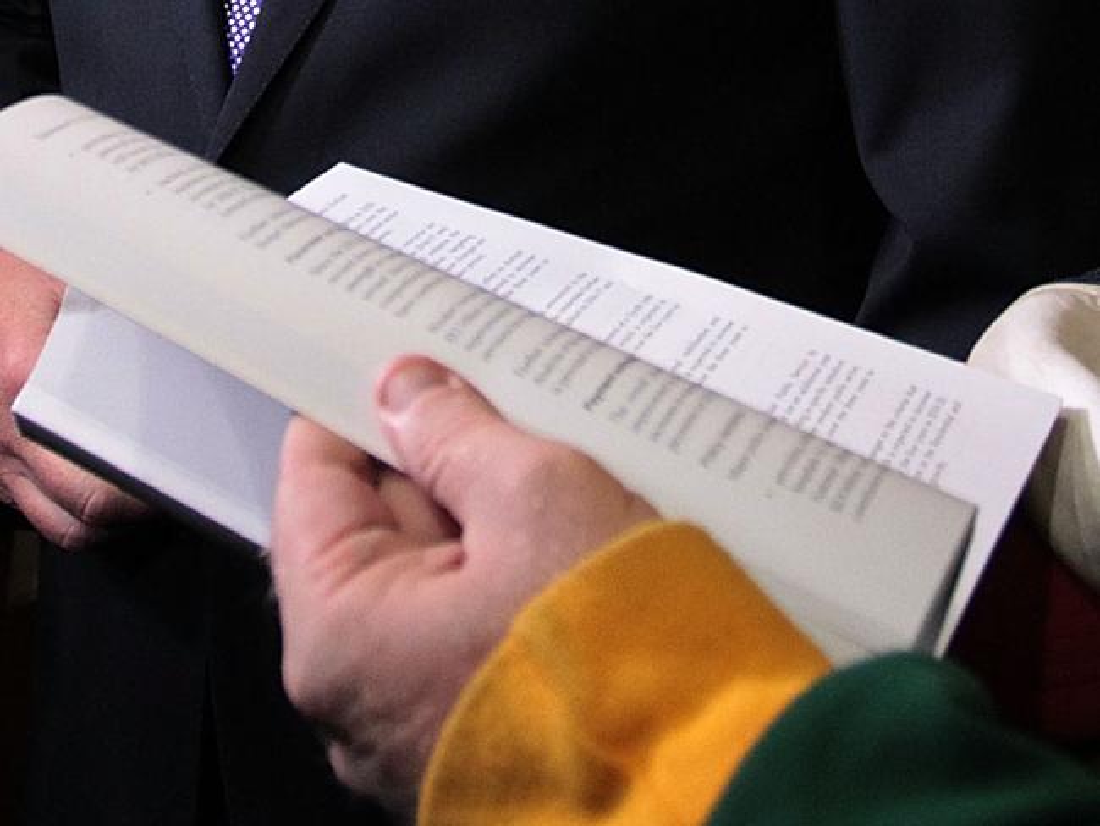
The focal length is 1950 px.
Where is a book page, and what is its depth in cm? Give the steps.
Pixel: (731, 347)
Endpoints: (319, 178), (1029, 462)
Apparent size = √((1029 - 319)² + (462 - 178)²) = 765 px
Actual size ≈ 24.0 cm
Distance from the camera = focal length · actual size / apparent size = 1950 · 24.0 / 765 = 61.2 cm
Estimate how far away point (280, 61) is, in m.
0.779
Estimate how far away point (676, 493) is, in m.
0.480
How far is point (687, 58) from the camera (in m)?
0.795
